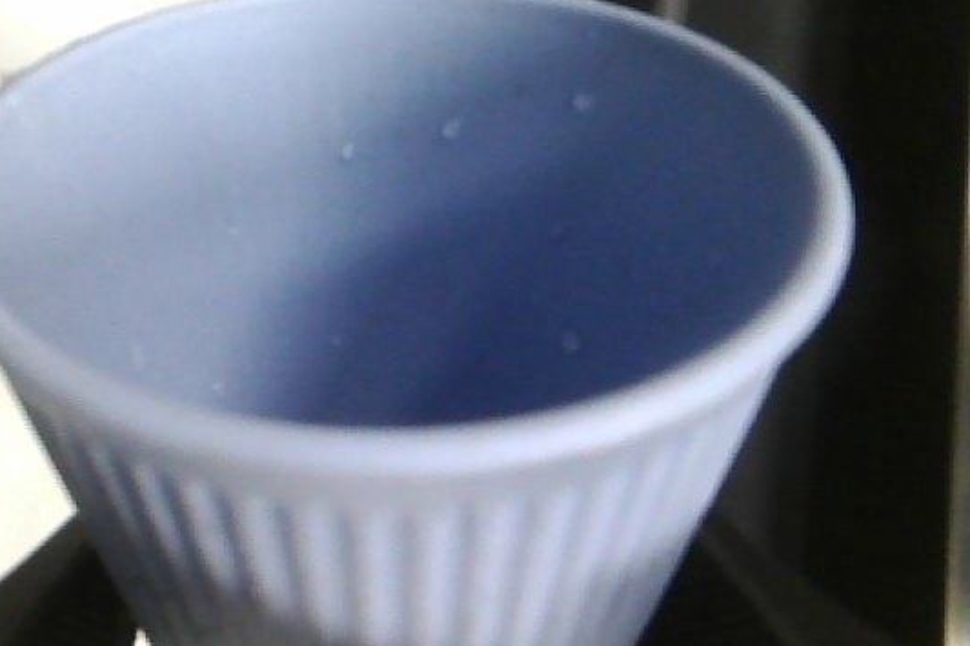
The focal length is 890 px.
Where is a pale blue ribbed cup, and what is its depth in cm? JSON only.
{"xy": [390, 299], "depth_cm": 13.0}
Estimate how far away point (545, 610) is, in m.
0.071
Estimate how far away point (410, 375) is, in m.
0.135
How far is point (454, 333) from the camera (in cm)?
13.1
